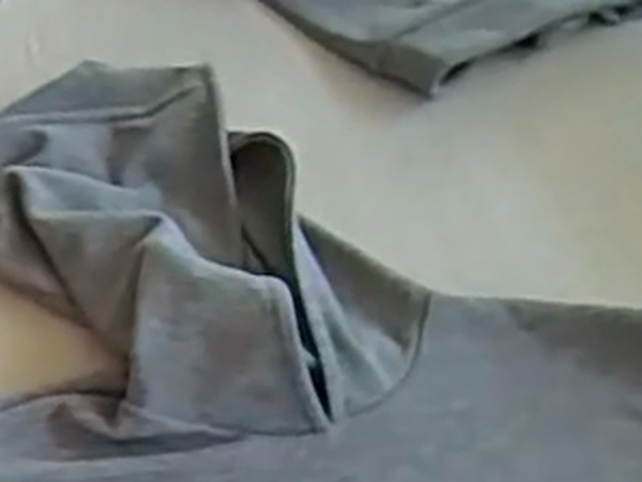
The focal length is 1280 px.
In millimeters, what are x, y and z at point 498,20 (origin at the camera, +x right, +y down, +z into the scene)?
(110, -138, 817)

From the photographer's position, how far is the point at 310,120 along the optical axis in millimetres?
784

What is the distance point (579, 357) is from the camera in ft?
2.14

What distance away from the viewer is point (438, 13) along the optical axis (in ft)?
2.71

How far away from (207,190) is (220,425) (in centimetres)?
16.3

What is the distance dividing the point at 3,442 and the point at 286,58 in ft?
1.17

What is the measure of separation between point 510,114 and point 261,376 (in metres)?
0.28

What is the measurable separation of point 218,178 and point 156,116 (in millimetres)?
53

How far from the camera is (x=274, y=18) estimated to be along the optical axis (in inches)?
33.78

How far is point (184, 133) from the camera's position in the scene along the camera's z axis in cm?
71.6

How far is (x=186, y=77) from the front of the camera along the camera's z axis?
2.391ft

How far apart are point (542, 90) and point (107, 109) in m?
0.27

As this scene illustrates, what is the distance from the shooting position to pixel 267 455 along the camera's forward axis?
0.59 metres

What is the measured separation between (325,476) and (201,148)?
0.21m

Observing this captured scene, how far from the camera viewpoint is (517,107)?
2.612ft

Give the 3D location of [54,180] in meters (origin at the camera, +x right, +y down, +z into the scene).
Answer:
(-0.141, -0.032, 0.665)

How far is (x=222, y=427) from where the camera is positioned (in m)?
0.58

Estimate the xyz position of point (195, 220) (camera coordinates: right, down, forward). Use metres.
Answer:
(-0.067, -0.011, 0.681)
